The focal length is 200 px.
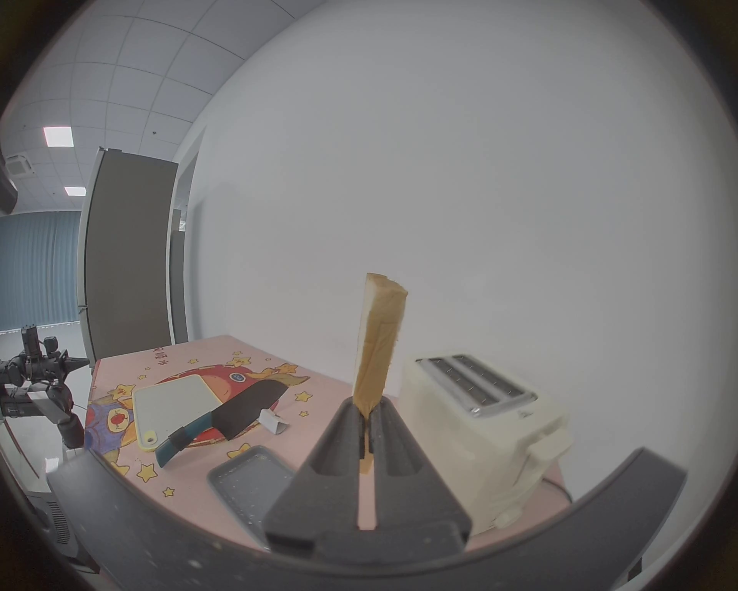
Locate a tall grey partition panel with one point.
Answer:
(127, 254)

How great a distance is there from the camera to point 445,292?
0.38 meters

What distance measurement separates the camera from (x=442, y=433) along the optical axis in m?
0.17

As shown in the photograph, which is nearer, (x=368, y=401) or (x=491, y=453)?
(x=368, y=401)

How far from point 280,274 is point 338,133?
1.503ft

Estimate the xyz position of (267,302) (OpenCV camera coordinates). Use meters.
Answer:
(-0.353, 0.027, 0.652)

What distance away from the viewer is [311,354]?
22.20 inches

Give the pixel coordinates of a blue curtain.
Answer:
[39, 270]

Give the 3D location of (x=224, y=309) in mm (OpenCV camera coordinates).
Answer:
(-691, 74, 833)

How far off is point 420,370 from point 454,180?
0.36m

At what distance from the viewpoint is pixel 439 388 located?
20.5cm

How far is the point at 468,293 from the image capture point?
357mm

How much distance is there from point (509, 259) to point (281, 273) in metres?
0.61

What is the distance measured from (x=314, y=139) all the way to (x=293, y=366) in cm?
70.8

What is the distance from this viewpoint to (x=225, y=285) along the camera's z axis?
0.81 meters

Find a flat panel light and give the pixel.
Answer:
(59, 136)

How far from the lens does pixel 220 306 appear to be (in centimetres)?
85.9

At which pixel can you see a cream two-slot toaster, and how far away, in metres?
[484,439], 0.122 metres

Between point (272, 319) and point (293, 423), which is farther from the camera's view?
point (272, 319)

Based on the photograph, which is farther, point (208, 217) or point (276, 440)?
point (208, 217)

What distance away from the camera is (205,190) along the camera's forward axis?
38.13 inches
